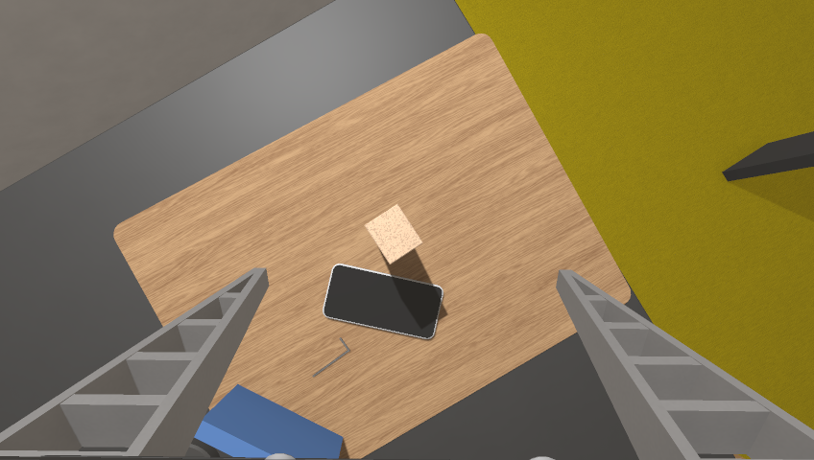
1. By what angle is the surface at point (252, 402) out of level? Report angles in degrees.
90 deg
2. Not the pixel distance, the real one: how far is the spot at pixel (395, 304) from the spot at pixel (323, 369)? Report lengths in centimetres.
13.5cm
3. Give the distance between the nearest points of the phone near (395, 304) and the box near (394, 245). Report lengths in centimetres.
2.2cm
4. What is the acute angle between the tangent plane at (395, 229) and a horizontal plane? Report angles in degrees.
0 deg
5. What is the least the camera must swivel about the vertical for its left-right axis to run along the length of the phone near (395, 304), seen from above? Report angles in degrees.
13 deg
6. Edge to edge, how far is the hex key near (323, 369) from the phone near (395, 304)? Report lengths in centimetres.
2.3cm
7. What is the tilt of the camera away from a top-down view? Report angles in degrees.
3 deg
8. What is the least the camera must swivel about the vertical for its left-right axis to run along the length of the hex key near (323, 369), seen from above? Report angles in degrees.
36 deg
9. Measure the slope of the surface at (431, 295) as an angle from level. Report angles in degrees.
0 deg
